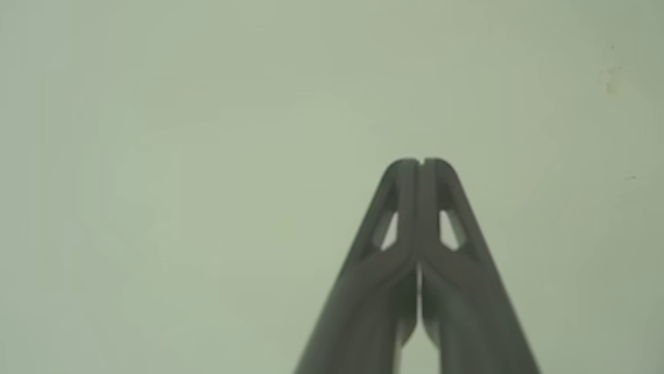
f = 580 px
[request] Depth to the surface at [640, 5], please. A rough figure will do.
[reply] 42 centimeters
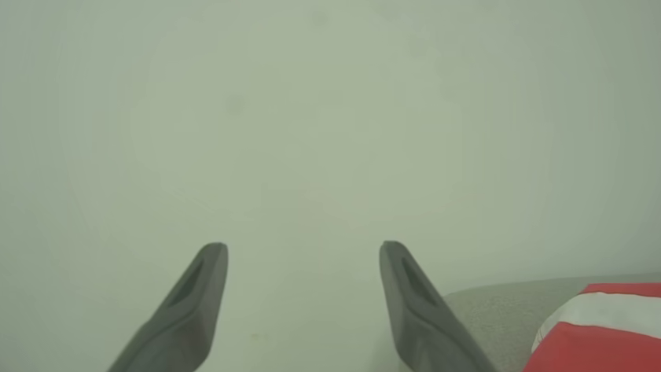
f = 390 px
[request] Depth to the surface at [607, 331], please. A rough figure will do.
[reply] 25 centimeters
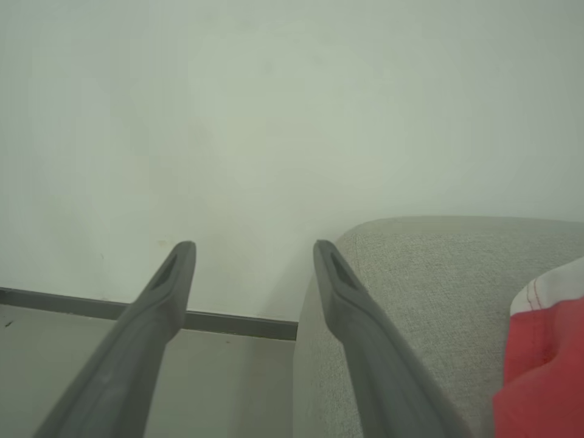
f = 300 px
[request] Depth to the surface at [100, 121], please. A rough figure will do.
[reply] 36 centimeters
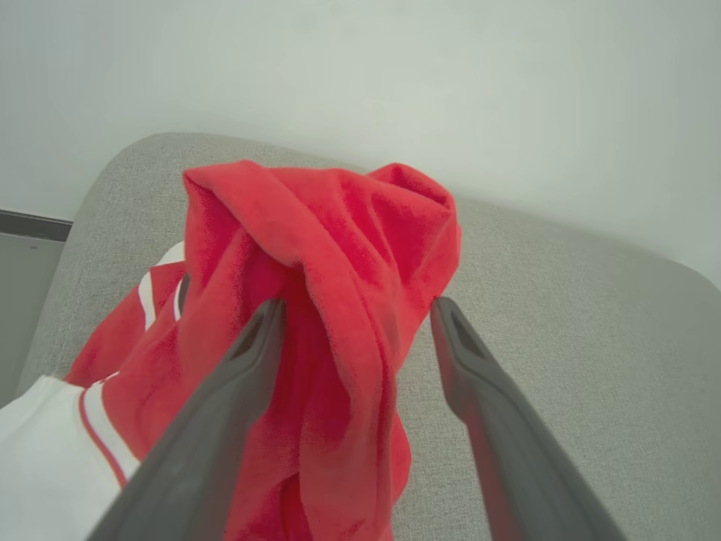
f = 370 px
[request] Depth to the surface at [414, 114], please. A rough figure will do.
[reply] 46 centimeters
